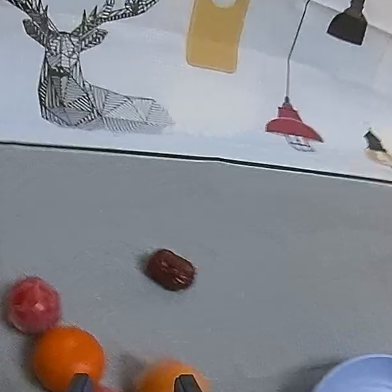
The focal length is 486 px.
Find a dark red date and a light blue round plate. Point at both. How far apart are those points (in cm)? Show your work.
Dark red date: at (170, 269), depth ≈ 31.6 cm
Light blue round plate: at (379, 386), depth ≈ 30.9 cm
Offset in the image plane ≈ 17.4 cm
Depth offset = 31.6 - 30.9 = 0.7 cm
Distance = √(offset in the image plane² + depth offset²) = √(17.4² + 0.7²) = 17.4 cm
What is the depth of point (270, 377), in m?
0.303
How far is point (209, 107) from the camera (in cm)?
46.3
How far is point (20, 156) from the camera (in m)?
0.354
